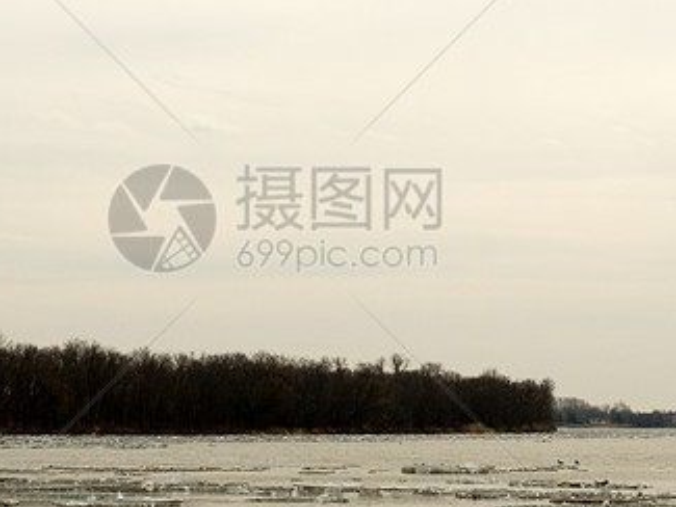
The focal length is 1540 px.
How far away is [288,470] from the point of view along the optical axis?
55.0 meters

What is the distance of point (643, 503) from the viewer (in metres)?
35.9

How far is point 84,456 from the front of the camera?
69.8m

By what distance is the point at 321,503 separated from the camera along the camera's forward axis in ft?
117

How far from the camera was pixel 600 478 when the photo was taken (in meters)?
52.2

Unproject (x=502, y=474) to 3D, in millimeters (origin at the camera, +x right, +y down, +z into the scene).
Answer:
(5820, 7876, 55153)

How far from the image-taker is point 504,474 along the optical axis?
181 feet

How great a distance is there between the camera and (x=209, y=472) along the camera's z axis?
2054 inches

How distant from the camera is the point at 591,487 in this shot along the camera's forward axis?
44959 millimetres

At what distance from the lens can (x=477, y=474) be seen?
178 ft
